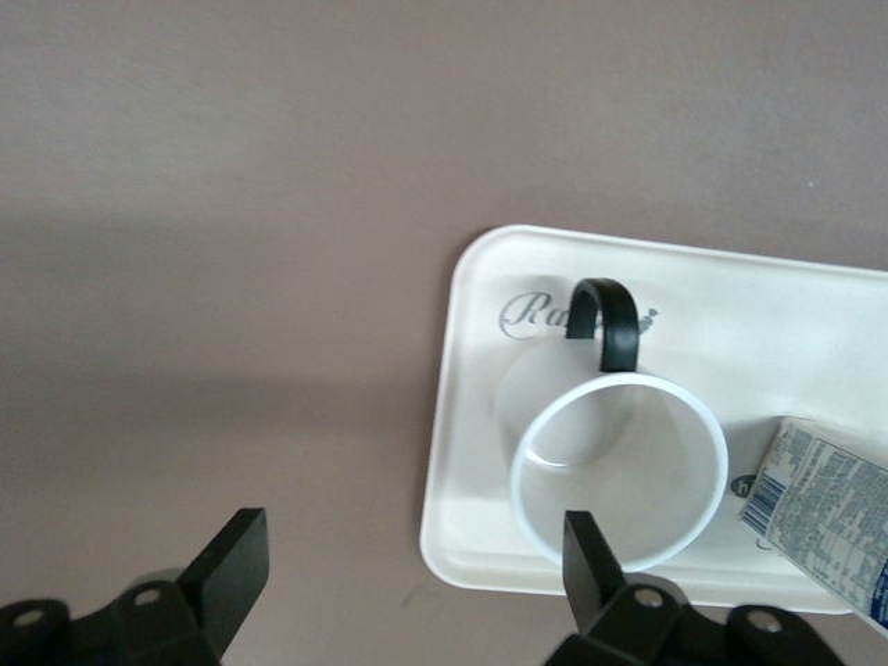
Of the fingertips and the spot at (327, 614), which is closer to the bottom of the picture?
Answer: the spot at (327, 614)
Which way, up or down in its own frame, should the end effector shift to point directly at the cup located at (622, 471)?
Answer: down
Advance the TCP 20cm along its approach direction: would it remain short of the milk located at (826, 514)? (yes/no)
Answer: no
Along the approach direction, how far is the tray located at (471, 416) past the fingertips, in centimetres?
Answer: 14.4cm
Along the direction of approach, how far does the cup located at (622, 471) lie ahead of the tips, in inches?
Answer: 5.2in
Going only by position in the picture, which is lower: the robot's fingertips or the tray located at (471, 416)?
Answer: the robot's fingertips
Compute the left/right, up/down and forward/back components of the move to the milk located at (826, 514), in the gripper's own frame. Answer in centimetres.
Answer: 20.0cm right; 3.5cm down; 10.1cm forward
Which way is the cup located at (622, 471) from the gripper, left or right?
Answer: right
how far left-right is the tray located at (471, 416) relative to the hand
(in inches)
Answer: 0.9in right
